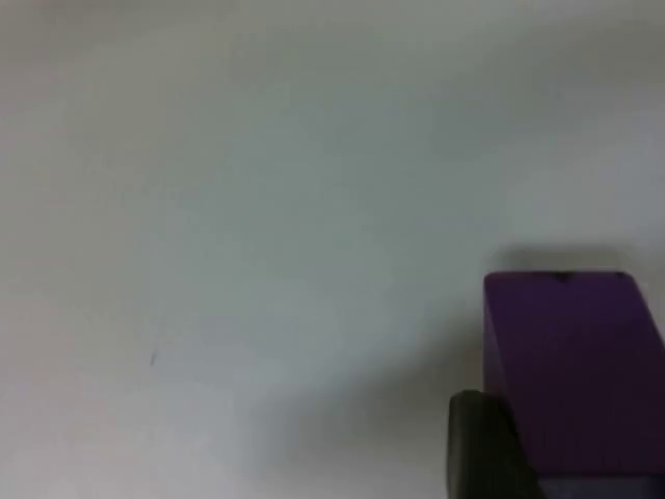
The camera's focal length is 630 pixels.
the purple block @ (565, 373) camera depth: 4 inches
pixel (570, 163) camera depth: 6 inches
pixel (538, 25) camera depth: 6 inches
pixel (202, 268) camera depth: 6 inches
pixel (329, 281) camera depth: 6 inches
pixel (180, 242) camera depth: 6 inches
